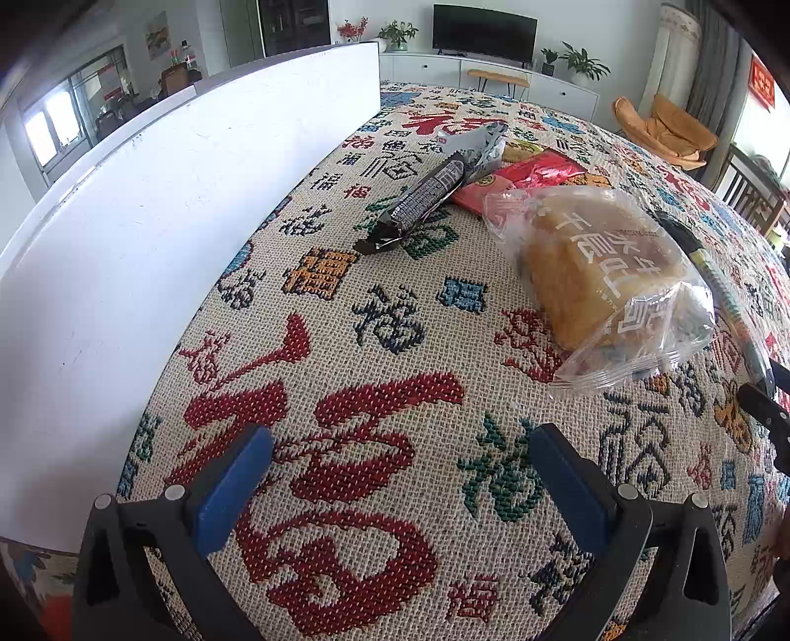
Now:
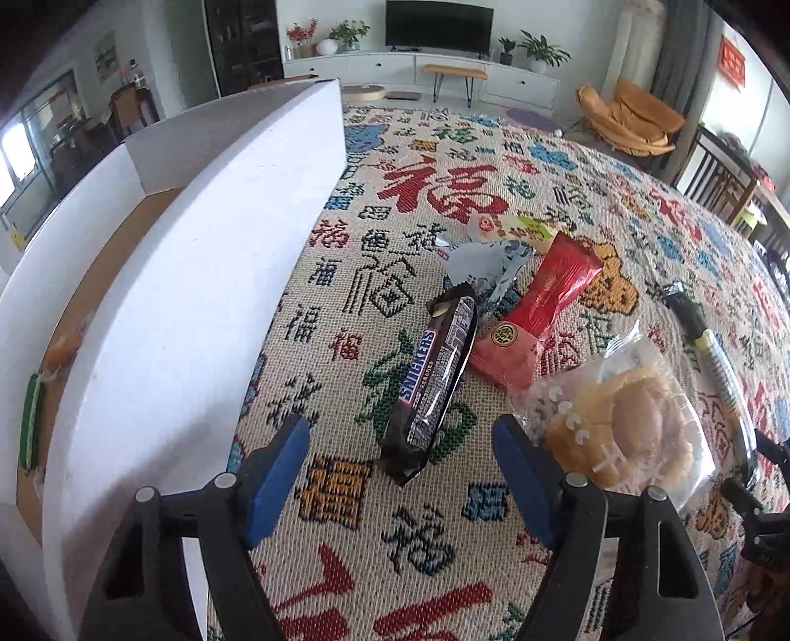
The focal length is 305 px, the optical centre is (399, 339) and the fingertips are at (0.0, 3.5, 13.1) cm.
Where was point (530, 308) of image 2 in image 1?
[508, 168]
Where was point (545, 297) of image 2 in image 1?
[523, 165]
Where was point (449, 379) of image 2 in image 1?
[435, 197]
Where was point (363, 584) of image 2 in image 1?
[320, 351]
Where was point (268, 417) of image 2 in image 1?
[281, 228]
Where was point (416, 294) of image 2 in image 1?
[421, 171]
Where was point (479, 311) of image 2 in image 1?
[468, 174]
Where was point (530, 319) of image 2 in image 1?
[507, 172]
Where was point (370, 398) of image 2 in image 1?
[369, 217]
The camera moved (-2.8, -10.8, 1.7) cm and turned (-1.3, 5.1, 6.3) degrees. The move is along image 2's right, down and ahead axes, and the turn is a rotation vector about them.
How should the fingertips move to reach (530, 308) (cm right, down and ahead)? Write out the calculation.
Same point in image 1: (508, 168)
Lens distortion: too large to triangulate
Depth ≈ 15.7 cm
Right of the camera ≈ 7.2 cm
Down from the camera ≈ -1.7 cm
From the fingertips = (right, down, depth) − fingertips = (7.2, -1.7, 15.7) − (0.0, 3.5, 13.1) = (7.2, -5.2, 2.6) cm
Between the fingers? no
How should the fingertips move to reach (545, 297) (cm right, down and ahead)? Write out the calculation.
Same point in image 1: (523, 165)
Lens distortion: too large to triangulate
Depth ≈ 15.9 cm
Right of the camera ≈ 8.3 cm
Down from the camera ≈ -2.4 cm
From the fingertips = (right, down, depth) − fingertips = (8.3, -2.4, 15.9) − (0.0, 3.5, 13.1) = (8.3, -5.9, 2.8) cm
Between the fingers? no
